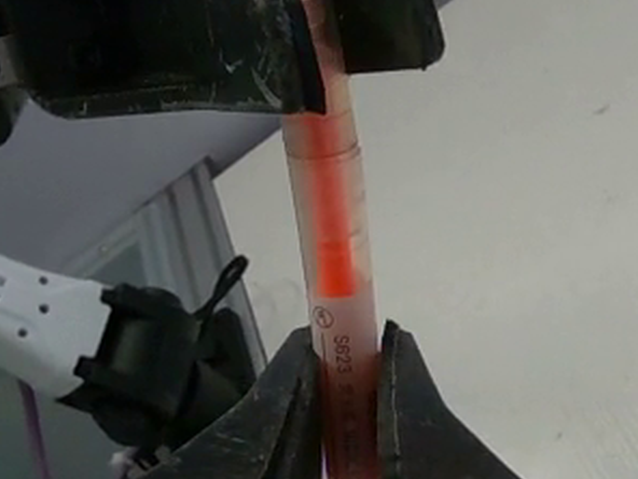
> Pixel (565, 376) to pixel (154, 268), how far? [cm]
About 42.1 cm
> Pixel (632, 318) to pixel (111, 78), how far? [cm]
About 41.8 cm
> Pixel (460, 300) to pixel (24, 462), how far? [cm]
About 41.3 cm
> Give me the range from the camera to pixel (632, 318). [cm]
About 49.7 cm
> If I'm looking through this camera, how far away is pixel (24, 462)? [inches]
About 29.2 in
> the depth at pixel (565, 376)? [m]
About 0.503 m
